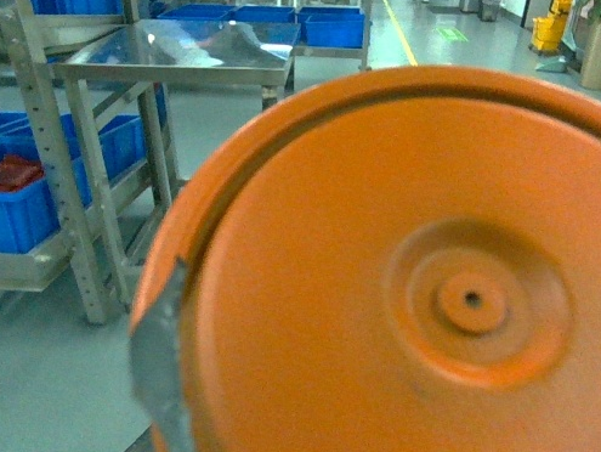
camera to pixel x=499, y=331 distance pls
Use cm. 8.7 cm from the camera.
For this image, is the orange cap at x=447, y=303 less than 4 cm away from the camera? No.
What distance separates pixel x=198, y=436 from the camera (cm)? Its depth is about 7.8 cm.
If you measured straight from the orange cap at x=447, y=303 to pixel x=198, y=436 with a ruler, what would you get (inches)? ~1.9 in
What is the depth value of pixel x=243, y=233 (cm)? Its depth is about 9.3 cm.
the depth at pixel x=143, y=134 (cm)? Estimated at 186.4 cm.
